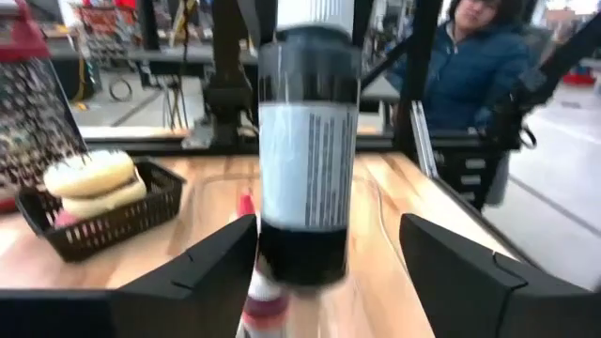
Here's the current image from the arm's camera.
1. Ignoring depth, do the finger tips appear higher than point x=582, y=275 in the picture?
Yes.
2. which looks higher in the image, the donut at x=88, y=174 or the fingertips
The donut at x=88, y=174 is higher in the image.
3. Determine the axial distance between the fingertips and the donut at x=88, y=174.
Close to 0.197 m.
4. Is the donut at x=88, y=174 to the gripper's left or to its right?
Looks like left.
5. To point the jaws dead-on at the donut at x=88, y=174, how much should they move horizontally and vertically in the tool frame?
It's 0.235 m to the left and 0.054 m down.
